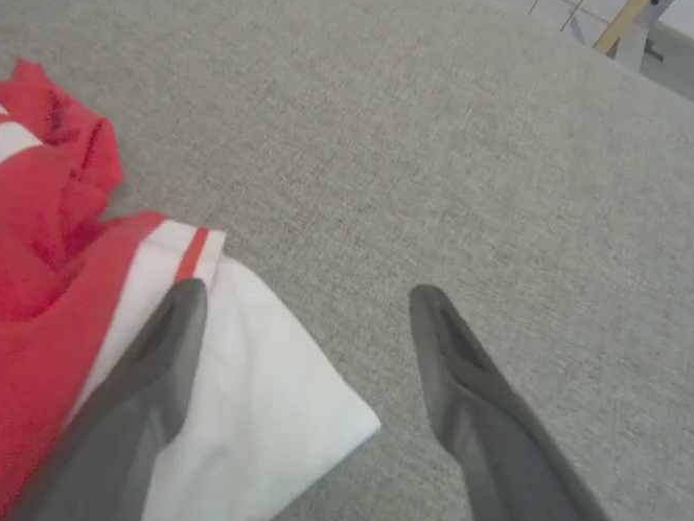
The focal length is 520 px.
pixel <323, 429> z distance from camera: 12.5cm
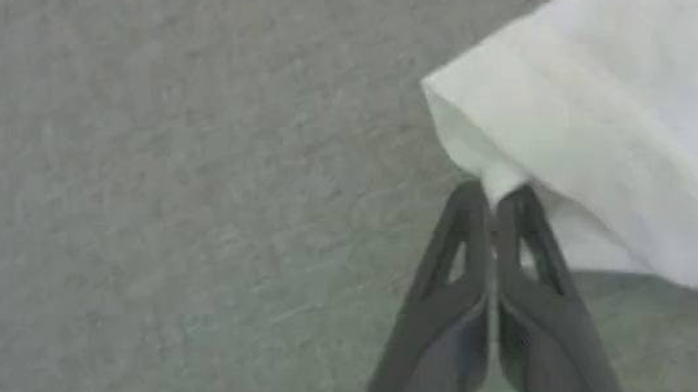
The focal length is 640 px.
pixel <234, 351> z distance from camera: 14.3cm
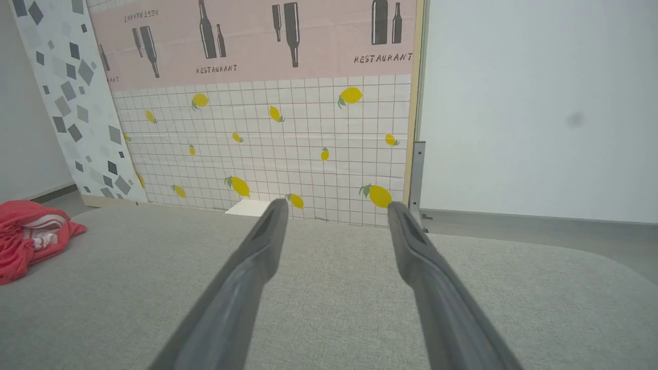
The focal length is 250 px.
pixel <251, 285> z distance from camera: 7.1cm
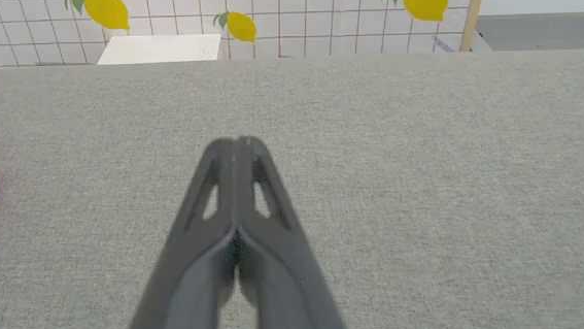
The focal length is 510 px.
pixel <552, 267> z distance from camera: 27.8cm
